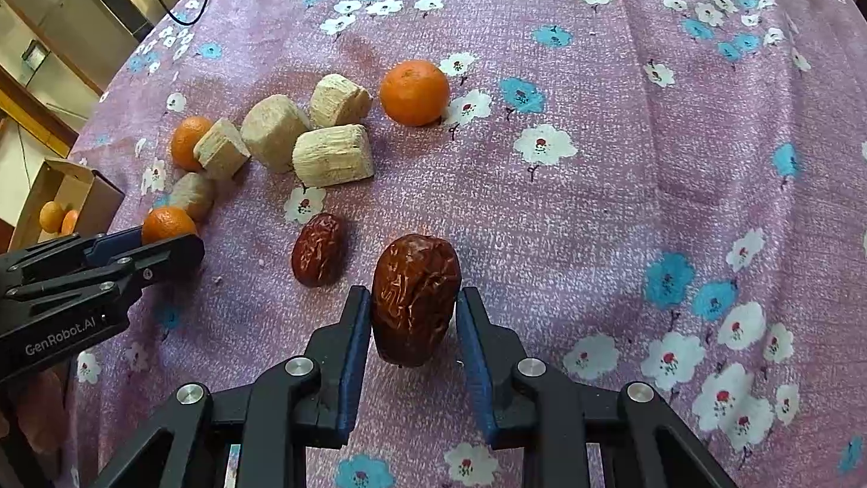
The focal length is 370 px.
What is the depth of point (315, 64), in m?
0.217
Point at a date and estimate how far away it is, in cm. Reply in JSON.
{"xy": [414, 298], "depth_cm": 11.0}
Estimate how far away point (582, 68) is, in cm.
16.9
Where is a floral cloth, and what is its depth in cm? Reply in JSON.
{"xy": [625, 148], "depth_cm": 14.4}
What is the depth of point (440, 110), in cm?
17.0
